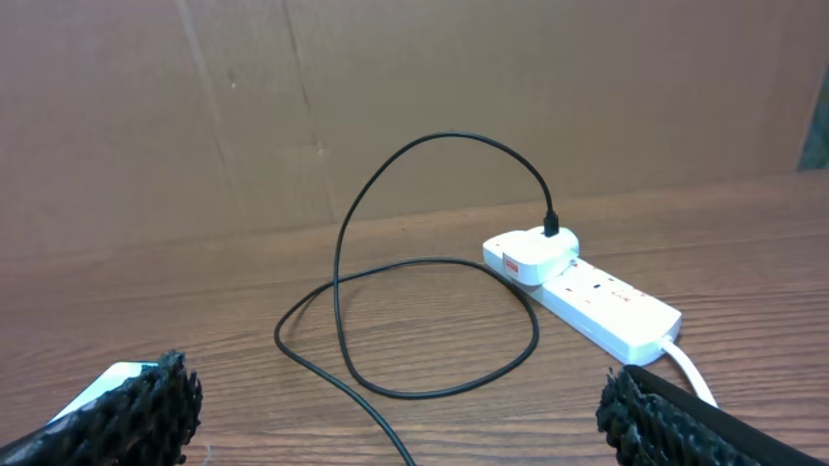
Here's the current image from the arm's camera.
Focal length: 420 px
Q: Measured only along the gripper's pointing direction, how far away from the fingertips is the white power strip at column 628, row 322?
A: Along where the gripper points, the separation between its tips and the white power strip at column 628, row 322 is 19.5 centimeters.
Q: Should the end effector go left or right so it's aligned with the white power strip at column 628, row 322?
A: Horizontally, the white power strip at column 628, row 322 is offset from the gripper to the right.
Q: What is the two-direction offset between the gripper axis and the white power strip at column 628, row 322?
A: The in-plane displacement from the gripper axis to the white power strip at column 628, row 322 amounts to 16.8 centimeters right and 12.8 centimeters down.
